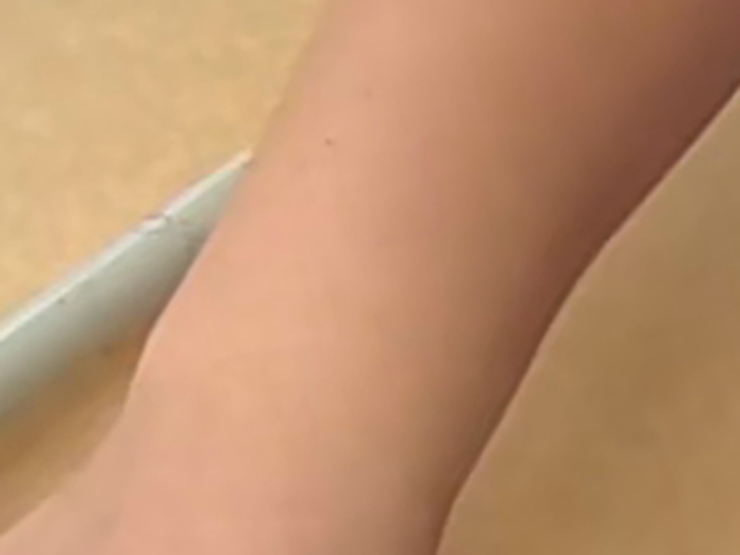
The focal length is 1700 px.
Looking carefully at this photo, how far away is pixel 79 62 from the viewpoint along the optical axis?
382mm

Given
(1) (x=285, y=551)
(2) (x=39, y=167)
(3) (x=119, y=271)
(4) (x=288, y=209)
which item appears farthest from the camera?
(2) (x=39, y=167)

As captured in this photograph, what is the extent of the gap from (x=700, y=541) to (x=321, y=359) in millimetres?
118

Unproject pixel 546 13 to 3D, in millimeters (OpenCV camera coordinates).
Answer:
(26, -40, 264)

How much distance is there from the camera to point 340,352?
0.784 feet

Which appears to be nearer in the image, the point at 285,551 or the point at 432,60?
the point at 285,551

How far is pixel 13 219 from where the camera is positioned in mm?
349

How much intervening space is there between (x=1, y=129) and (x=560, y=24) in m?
0.146

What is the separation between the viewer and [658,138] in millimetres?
286

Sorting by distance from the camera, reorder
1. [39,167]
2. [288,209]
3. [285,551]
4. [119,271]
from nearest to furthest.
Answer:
[285,551]
[288,209]
[119,271]
[39,167]

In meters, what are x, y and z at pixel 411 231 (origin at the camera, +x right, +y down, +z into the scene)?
(0.006, -0.007, 0.247)

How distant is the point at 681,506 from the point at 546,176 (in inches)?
3.81

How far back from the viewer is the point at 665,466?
0.335m

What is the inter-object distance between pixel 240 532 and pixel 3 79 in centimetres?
17.8

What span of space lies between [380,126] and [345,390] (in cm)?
4.3

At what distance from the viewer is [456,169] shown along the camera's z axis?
0.829ft

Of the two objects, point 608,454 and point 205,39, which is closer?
point 608,454

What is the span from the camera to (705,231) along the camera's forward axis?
1.196 feet

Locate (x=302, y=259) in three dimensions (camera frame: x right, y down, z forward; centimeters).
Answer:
(-1.0, -0.3, 24.6)

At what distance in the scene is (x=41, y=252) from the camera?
0.347 meters

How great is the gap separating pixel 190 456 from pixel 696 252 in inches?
6.28

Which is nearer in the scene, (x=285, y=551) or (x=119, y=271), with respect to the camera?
(x=285, y=551)

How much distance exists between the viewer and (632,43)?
0.274 meters
